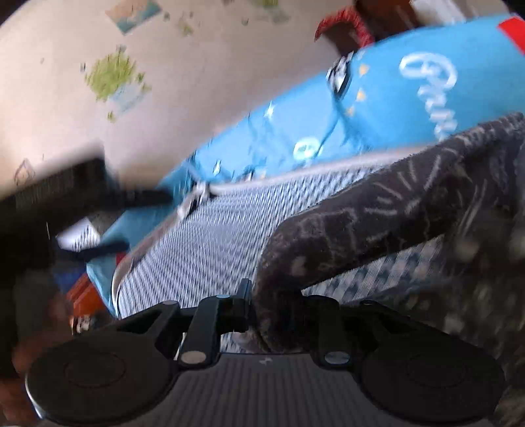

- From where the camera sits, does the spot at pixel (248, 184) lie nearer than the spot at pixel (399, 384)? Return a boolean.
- false
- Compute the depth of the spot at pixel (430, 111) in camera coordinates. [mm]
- 255mm
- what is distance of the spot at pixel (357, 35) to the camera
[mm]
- 1029mm
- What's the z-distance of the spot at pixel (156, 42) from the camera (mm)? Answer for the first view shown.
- 1061mm
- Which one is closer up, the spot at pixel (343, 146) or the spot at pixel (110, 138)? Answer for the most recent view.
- the spot at pixel (343, 146)
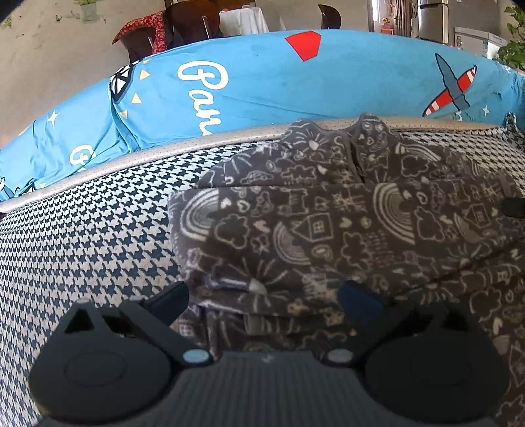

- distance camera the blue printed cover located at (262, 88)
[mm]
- 341mm
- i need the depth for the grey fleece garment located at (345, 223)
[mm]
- 205mm
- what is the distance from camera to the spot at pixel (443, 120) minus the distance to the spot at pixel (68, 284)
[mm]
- 122mm
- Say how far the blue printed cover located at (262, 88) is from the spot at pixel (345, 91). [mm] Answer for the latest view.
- 133mm
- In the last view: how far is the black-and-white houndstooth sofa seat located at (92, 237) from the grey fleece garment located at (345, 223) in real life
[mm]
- 309mm
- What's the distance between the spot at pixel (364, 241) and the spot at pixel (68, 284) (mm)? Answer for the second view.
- 335mm
